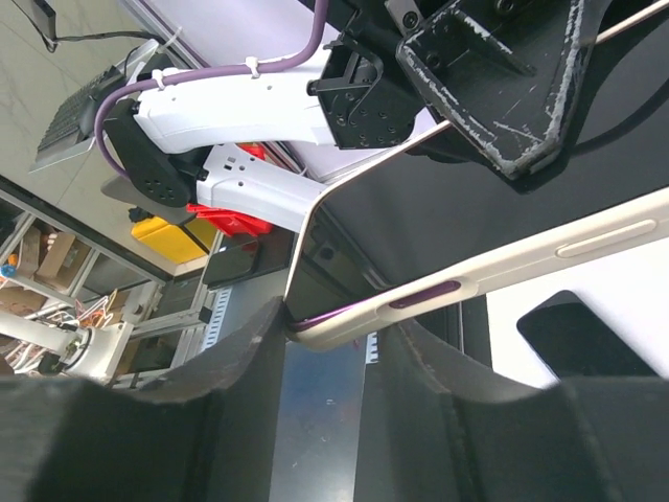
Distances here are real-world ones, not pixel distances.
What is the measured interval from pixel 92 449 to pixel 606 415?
0.043 meters

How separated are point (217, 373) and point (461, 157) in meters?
0.091

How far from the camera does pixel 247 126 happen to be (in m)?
0.327

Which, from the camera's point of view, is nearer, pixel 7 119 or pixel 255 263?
pixel 255 263

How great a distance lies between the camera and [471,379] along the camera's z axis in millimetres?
75

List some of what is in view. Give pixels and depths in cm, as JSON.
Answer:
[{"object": "black screen", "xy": [491, 199], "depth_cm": 10.2}, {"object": "cream case", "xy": [491, 277], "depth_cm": 9.5}]

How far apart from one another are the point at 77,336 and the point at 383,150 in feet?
2.500

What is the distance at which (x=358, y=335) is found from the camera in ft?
0.385

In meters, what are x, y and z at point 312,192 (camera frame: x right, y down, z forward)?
(-0.025, -0.067, 0.433)

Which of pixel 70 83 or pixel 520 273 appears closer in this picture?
pixel 520 273

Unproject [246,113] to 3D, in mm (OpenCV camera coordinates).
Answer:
(-70, -111, 316)

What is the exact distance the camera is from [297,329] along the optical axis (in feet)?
0.405

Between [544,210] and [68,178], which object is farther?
[68,178]

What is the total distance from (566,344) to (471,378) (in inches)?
15.63

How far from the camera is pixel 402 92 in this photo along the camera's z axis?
0.259 metres

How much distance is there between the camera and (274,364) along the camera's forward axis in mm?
114

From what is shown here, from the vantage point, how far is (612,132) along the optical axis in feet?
0.297

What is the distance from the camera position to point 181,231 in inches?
89.78
